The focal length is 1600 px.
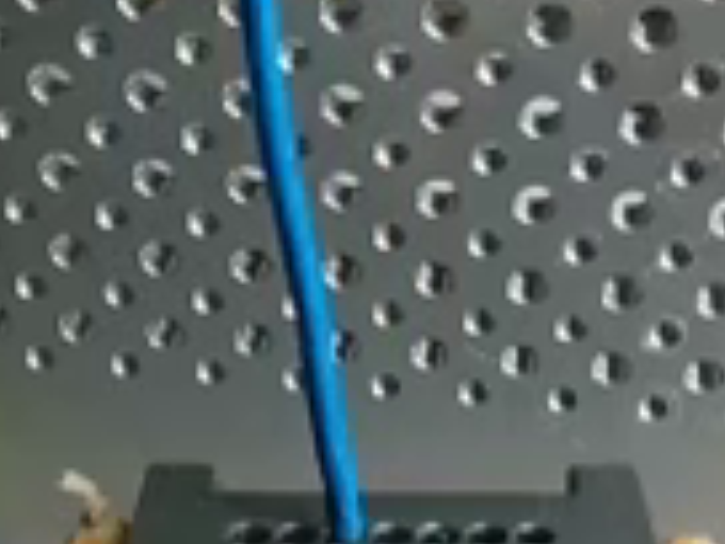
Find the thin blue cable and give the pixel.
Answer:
(279, 114)

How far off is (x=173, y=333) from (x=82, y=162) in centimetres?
4.6

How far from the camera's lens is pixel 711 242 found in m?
0.326

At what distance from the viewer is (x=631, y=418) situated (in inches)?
13.87

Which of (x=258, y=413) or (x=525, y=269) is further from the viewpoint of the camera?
(x=258, y=413)

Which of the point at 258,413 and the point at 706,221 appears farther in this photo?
the point at 258,413

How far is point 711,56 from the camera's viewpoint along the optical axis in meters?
0.305

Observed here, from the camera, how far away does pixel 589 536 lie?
0.420ft

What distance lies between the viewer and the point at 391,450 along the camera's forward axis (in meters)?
0.366

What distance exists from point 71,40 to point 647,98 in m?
0.113

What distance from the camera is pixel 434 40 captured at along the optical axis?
310 millimetres

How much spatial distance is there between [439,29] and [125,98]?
0.065 metres

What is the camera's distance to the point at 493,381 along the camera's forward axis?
352 millimetres

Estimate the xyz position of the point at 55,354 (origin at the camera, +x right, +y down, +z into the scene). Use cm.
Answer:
(-6.9, 1.9, 36.2)

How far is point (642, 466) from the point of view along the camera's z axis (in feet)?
1.179

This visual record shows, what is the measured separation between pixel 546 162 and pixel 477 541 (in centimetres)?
19.9

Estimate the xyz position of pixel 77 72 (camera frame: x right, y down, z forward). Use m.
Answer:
(-0.057, -0.040, 0.323)
